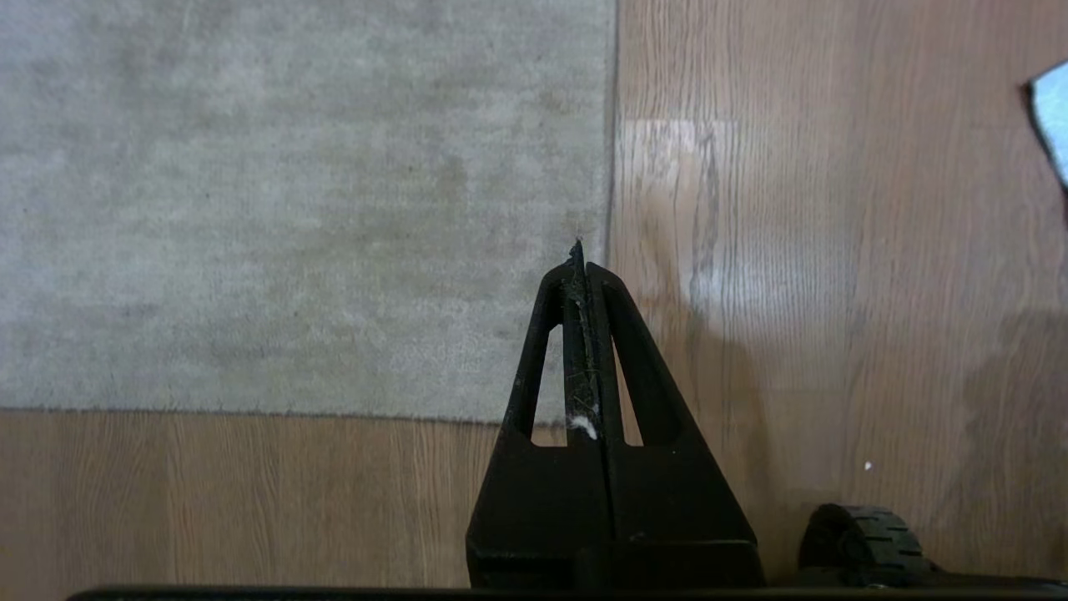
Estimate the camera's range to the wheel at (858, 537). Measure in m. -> Looks like 0.51 m.
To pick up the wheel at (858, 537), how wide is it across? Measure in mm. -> It measures about 58 mm.
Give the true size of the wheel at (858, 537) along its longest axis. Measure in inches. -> around 4 in
